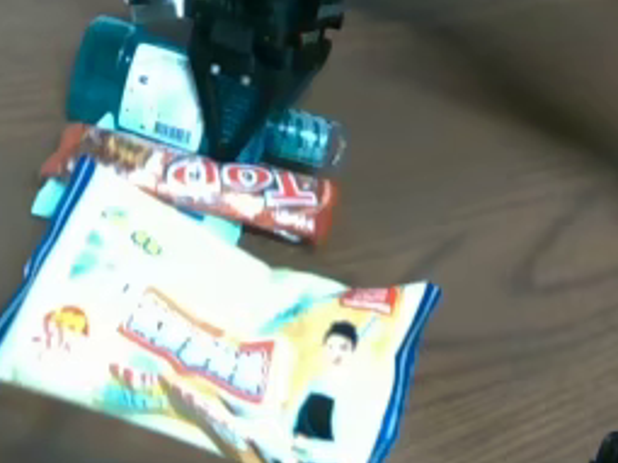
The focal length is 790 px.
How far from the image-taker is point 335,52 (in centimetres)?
61.7

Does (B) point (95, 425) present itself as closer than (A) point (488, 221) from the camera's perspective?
Yes

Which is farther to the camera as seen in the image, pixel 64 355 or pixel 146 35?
pixel 146 35

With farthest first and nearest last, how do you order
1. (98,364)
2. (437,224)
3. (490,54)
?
(490,54)
(437,224)
(98,364)

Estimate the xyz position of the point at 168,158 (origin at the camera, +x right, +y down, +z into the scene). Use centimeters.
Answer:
(-8.7, -4.4, 47.2)

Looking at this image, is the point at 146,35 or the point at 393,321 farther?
the point at 146,35

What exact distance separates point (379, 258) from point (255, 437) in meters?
0.16

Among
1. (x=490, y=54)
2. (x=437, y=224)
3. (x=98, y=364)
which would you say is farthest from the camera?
(x=490, y=54)

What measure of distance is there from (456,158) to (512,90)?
0.09 m

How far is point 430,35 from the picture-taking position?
0.65 metres

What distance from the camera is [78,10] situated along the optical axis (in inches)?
23.54

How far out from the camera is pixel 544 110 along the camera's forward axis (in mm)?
615

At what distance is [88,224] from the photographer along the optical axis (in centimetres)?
42.7

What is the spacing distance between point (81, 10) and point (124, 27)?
14.1cm

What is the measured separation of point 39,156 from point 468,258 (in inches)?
11.30

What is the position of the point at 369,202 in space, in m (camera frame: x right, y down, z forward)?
(0.038, -0.020, 0.533)

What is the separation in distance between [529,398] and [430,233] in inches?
4.68

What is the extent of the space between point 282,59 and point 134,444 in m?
0.23

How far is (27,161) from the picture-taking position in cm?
50.2

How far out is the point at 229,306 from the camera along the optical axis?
430 millimetres

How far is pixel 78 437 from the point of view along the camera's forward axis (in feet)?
1.32

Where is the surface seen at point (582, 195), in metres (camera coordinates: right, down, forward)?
(0.185, -0.026, 0.569)

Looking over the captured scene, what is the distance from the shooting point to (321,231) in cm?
48.3
